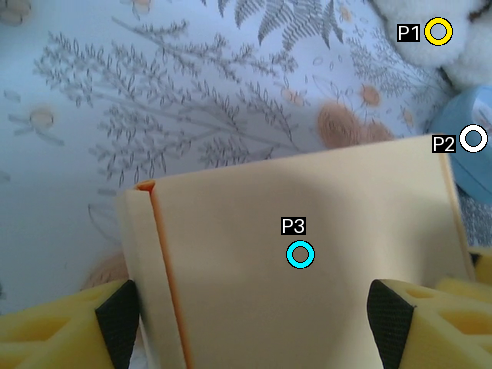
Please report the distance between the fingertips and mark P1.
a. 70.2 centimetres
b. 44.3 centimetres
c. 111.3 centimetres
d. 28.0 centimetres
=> d. 28.0 centimetres
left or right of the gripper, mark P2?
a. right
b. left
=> a. right
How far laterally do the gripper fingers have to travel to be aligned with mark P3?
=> 1.6 centimetres right.
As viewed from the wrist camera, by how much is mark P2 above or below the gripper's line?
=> 0.4 centimetres up.
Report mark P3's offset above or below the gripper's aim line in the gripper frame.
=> 0.6 centimetres up.
